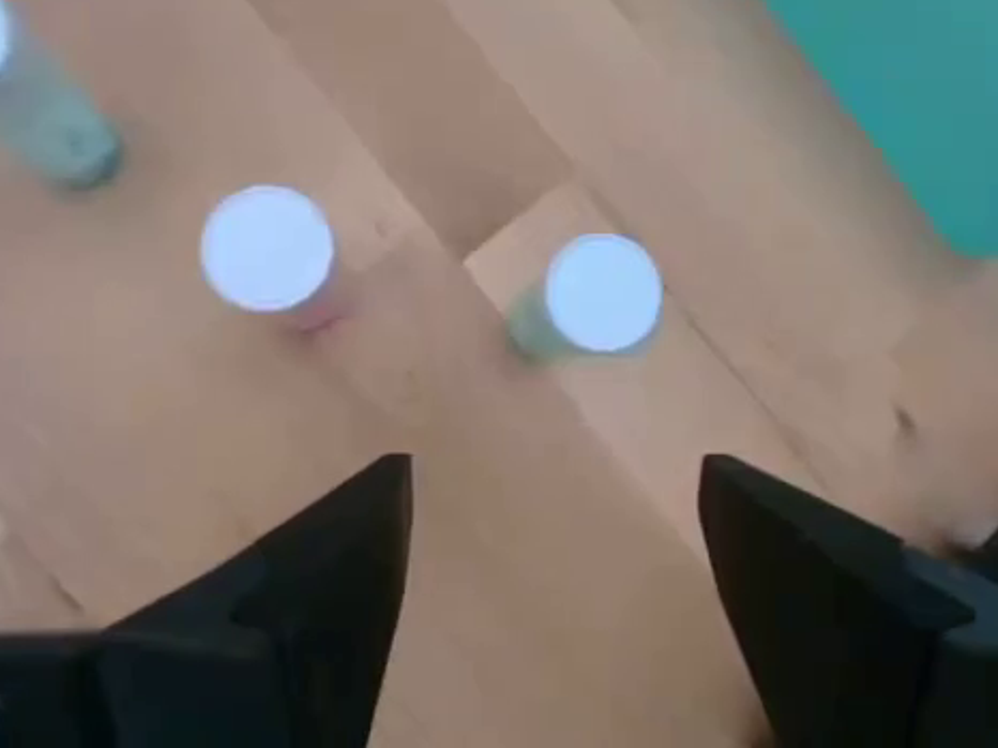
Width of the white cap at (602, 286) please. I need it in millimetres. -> 24 millimetres
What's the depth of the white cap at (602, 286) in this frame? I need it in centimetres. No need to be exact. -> 14 centimetres
